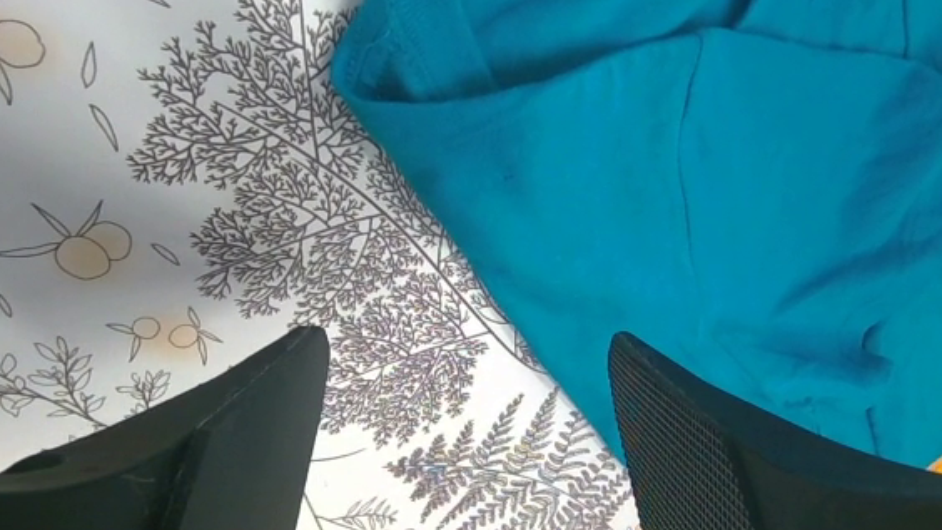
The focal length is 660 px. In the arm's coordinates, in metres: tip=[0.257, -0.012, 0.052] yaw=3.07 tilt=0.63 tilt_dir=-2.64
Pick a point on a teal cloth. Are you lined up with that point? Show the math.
Teal cloth: pixel (698, 139)
Spot straight below the gripper: (387, 268)
Offset right in the picture ~ 0.102 m
Offset up in the picture ~ 0.021 m
Picture right, in the arm's axes = (cos(yaw), sin(yaw)) = (cos(3.07), sin(3.07)) = (-0.997, 0.072)
Picture up, in the arm's axes = (-sin(yaw), cos(yaw)) = (-0.072, -0.997)
Move = offset right * picture right + offset up * picture up = 0.102 * (-0.997, 0.072) + 0.021 * (-0.072, -0.997) = (-0.103, -0.014) m
New position = tip + move = (0.257, -0.012) + (-0.103, -0.014) = (0.154, -0.026) m
Length of the move = sqrt((-0.103)**2 + (-0.014)**2) = 0.104 m
Lined up (within 0.02 m)? 0.104 >= 0.02, so no
